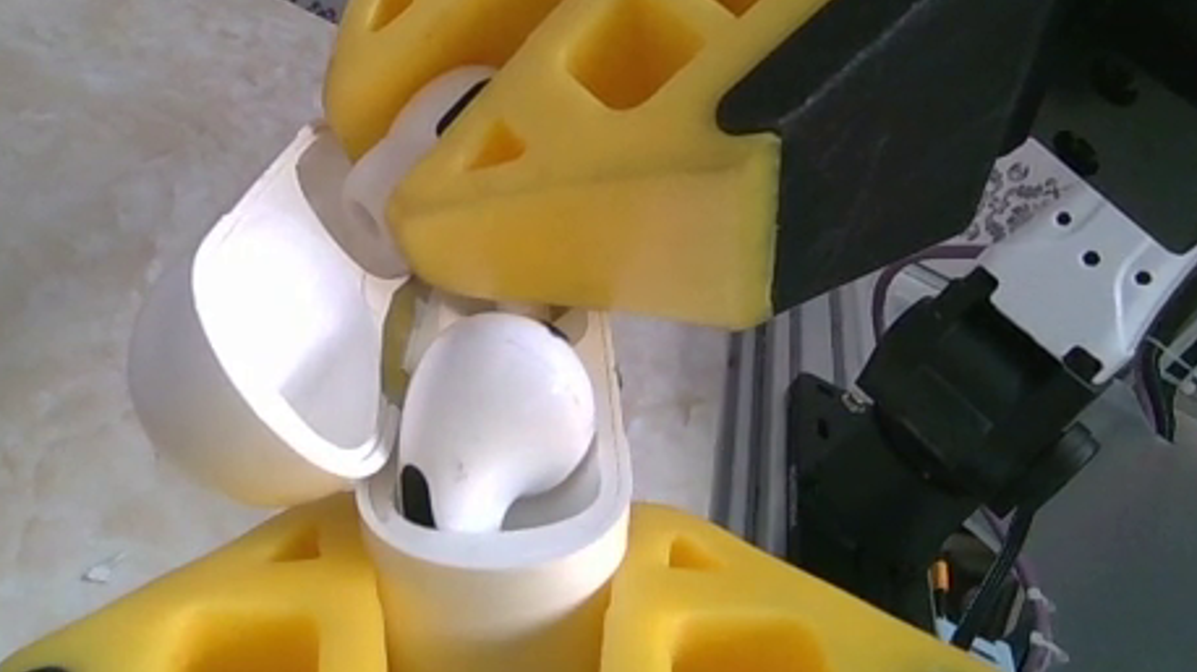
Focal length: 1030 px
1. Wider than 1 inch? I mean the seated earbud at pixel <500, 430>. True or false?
False.
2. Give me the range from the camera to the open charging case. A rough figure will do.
About 3 inches from the camera.
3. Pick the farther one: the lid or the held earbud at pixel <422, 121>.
The held earbud is farther.
